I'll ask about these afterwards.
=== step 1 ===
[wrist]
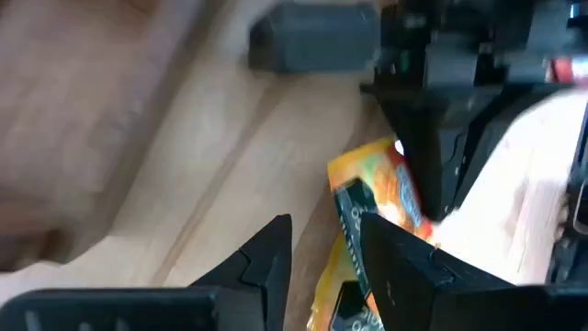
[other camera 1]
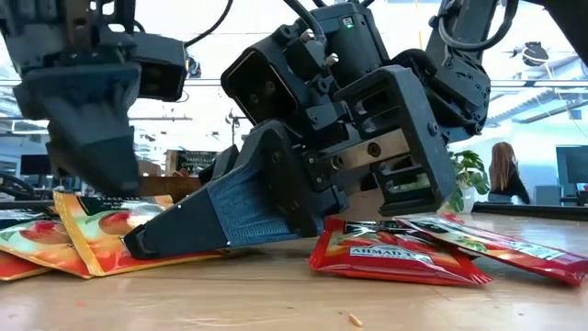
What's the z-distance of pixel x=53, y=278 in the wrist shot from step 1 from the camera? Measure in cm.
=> It's roughly 9.6 cm from the lens.
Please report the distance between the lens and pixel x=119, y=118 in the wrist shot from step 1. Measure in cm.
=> Roughly 10.8 cm.
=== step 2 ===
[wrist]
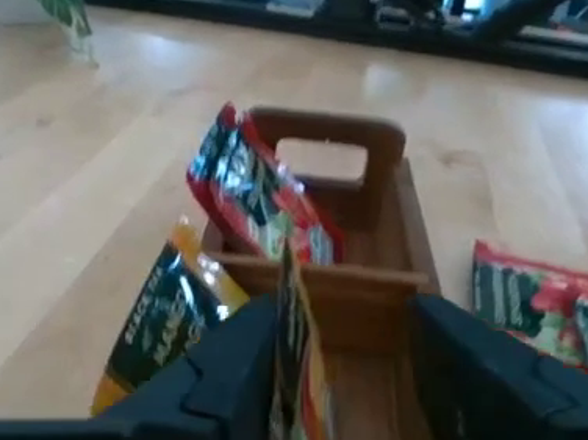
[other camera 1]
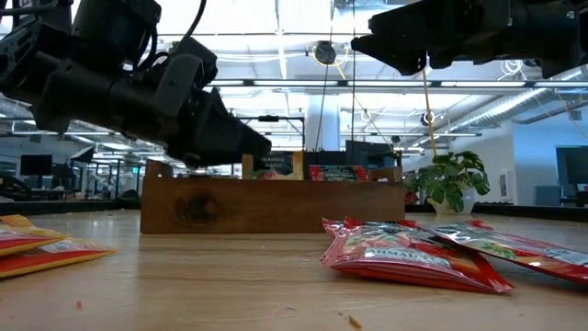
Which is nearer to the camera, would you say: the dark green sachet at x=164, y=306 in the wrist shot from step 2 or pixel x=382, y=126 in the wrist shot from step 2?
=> The dark green sachet at x=164, y=306 in the wrist shot from step 2 is nearer.
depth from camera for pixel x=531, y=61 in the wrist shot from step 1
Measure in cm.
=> I'd say 12.7 cm.
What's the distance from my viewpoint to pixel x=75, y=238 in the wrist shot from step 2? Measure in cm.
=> I'd say 23.6 cm.
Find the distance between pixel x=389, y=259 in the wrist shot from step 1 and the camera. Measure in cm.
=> The camera is 8.0 cm from pixel x=389, y=259 in the wrist shot from step 1.
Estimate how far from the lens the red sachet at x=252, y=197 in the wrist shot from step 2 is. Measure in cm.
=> It's 18.2 cm away.
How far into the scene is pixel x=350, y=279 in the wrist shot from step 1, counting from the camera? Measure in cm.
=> About 13.3 cm from the camera.
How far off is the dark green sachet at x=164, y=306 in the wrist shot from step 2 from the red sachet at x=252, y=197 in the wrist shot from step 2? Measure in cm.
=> approx 6.5 cm
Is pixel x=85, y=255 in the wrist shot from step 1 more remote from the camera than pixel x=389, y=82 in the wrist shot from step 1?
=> no
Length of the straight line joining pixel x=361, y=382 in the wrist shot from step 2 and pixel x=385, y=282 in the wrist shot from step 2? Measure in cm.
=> About 4.6 cm.
